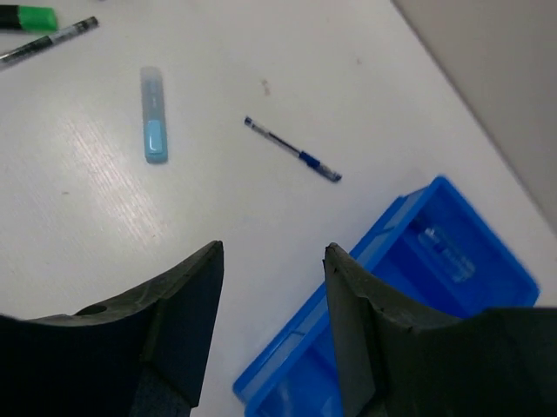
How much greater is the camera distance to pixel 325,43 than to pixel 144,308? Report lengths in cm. ~44 centimetres
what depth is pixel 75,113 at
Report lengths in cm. ~38 centimetres
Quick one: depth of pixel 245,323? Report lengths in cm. ~38 centimetres
